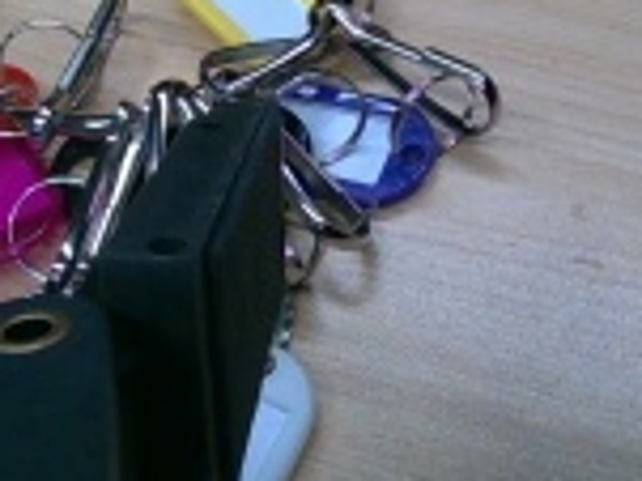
For point (537, 180) and the keys near (150, 57), which is farther from the camera? keys near (150, 57)
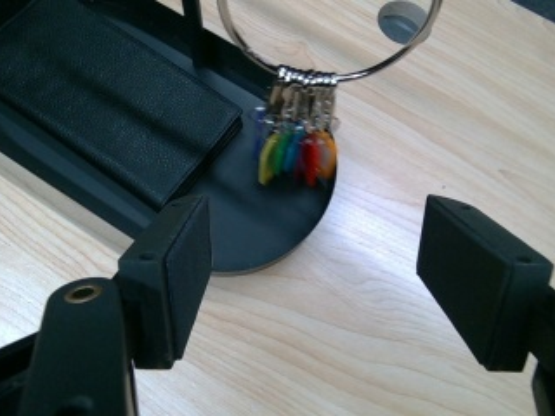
For point (292, 28) and the black wallet near (101, 96), which is farther from the camera? point (292, 28)
